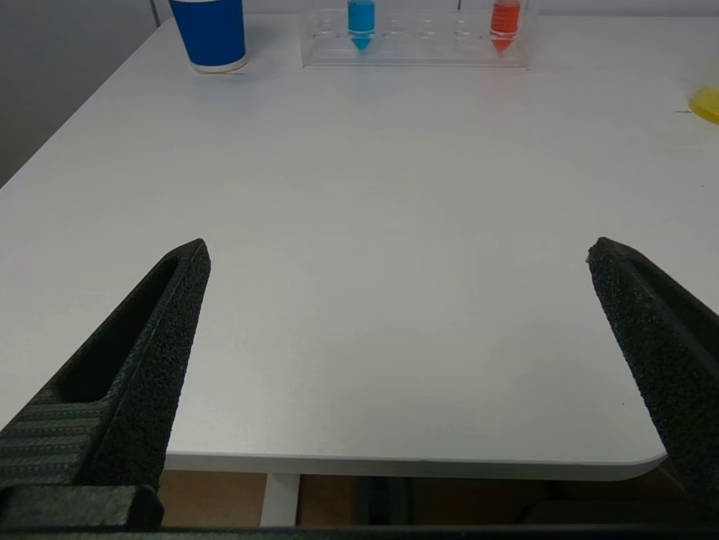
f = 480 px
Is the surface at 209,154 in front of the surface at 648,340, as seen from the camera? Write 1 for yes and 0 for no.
0

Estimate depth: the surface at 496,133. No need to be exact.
Around 414 millimetres

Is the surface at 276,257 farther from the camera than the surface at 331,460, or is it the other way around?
The surface at 276,257

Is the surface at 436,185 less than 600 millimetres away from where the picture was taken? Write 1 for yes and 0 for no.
1

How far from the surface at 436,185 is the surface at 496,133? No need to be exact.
Around 99 millimetres

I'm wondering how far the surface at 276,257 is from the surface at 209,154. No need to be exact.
Around 145 millimetres

